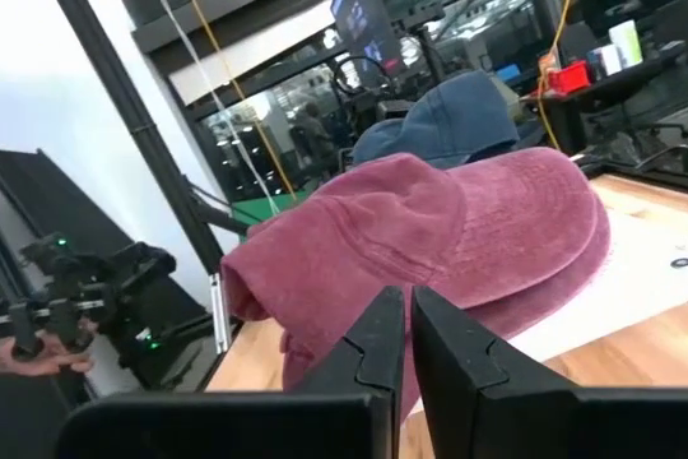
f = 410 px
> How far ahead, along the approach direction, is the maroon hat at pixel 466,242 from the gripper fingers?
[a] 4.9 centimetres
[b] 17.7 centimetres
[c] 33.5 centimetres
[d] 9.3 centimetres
d
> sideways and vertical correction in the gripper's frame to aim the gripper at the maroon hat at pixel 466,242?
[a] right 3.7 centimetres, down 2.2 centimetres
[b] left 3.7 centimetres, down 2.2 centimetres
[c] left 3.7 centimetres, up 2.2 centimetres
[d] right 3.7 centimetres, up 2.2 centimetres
a
